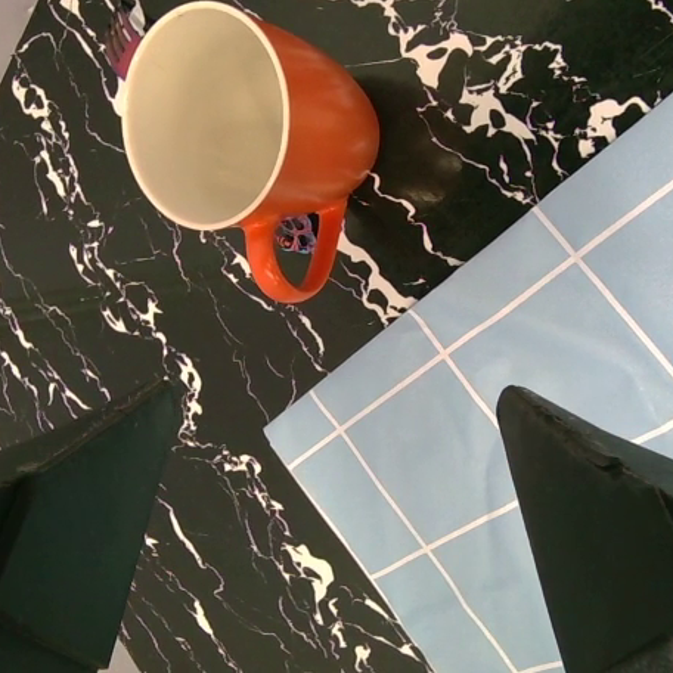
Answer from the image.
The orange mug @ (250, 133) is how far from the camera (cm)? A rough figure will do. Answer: I'd estimate 29 cm.
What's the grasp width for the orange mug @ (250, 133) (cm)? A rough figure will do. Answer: About 12 cm.
